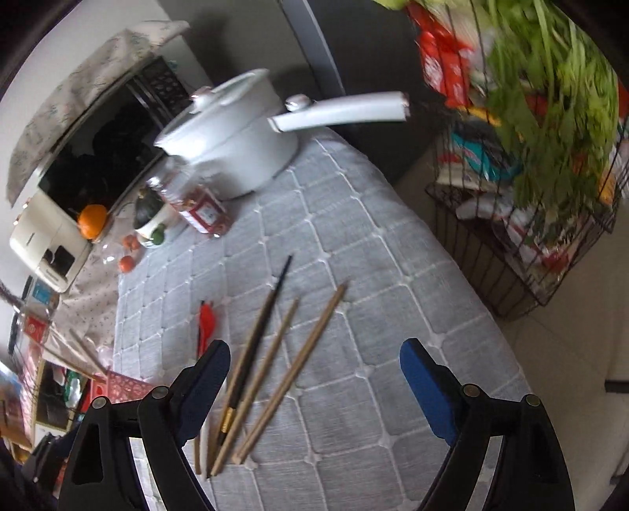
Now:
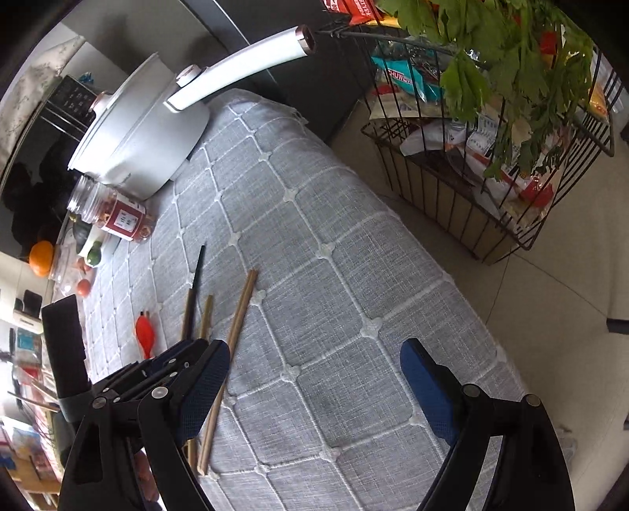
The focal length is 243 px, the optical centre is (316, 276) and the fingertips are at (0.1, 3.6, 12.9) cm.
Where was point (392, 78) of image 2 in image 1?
[465, 155]
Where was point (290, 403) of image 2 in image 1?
[360, 396]
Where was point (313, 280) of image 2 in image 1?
[394, 301]
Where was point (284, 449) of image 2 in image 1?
[342, 439]
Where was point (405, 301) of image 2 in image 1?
[461, 323]
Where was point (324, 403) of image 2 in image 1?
[390, 397]
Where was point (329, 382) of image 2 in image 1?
[397, 380]
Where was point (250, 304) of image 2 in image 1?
[335, 311]
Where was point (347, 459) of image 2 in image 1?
[402, 445]
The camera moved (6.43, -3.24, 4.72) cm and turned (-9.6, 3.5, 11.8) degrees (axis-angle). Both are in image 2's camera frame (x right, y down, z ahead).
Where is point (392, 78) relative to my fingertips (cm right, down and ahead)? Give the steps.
Match in image 1: (465, 155)
Lens distortion: too large to triangulate
Estimated depth: about 18.2 cm
Right of the camera: about 8.0 cm
Down from the camera: about -20.9 cm
Offset = (right, down, depth) - fingertips = (8.0, -20.9, 18.2) - (0.1, 3.6, 12.9) = (7.9, -24.5, 5.3) cm
If I closed now, would that point be between the fingertips? no
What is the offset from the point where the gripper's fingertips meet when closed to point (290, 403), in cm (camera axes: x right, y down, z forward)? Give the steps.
Match in image 1: (360, 396)
Lens distortion: too large to triangulate
Estimated depth: about 16.7 cm
Right of the camera: about -1.9 cm
Down from the camera: about 9.7 cm
Offset = (right, down, depth) - fingertips = (-1.9, 9.7, 16.7) - (0.1, 3.6, 12.9) = (-2.0, 6.1, 3.8) cm
If I closed now, would that point be between the fingertips? no
